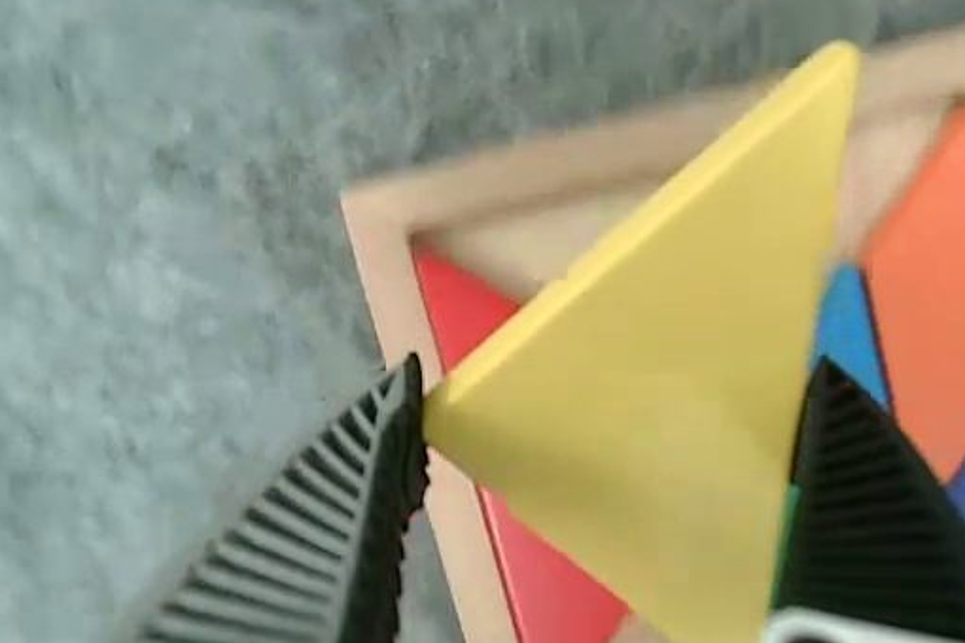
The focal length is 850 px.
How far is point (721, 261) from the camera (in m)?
0.099
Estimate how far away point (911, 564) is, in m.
0.084
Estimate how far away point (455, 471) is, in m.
0.157
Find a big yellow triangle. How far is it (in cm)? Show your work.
Pixel: (670, 375)
Endpoints: (512, 317), (807, 370)
Apparent size = √((807 - 512)² + (370 - 317)²) = 300 px
Actual size ≈ 3.7 cm
Distance from the camera = focal length × actual size / apparent size = 850 × 3.7 / 300 = 10.5 cm
